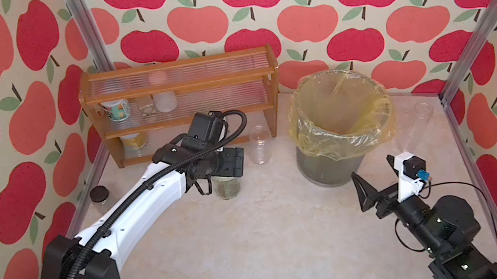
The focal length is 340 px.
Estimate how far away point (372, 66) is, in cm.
117.8
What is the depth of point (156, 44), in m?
1.105
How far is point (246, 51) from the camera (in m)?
0.930
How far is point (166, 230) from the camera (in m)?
0.916
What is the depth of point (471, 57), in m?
1.116
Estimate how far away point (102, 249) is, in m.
0.436
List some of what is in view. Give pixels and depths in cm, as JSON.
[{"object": "clear jar with mung beans", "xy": [259, 135], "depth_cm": 99.3}, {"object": "small glass jar on shelf", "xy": [149, 113], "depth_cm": 96.4}, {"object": "wooden spice rack shelf", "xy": [122, 106], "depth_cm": 93.0}, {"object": "yellow container lower shelf", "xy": [136, 140], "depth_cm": 103.4}, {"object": "white bottle on shelf", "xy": [165, 101], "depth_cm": 97.1}]
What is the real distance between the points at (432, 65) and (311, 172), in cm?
59.0
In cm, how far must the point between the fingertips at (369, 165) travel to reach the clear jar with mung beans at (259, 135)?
35.6
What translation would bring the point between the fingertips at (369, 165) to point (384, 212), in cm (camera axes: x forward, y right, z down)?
-6.5, 0.8, 8.5
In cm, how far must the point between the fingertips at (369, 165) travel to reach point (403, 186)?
11.1
